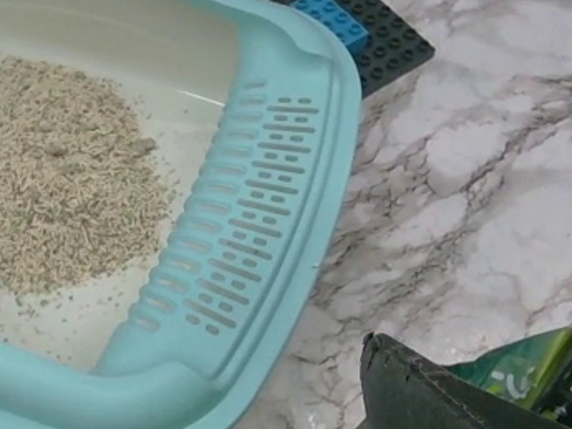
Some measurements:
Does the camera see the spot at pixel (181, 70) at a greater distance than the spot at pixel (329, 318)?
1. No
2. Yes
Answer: 2. Yes
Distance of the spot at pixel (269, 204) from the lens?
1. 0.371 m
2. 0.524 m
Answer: 1. 0.371 m
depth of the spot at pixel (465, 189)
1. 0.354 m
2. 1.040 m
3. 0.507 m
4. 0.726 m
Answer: 3. 0.507 m
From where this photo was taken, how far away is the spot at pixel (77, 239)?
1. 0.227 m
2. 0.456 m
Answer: 2. 0.456 m
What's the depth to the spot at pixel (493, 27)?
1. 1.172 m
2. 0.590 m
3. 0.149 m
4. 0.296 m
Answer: 2. 0.590 m
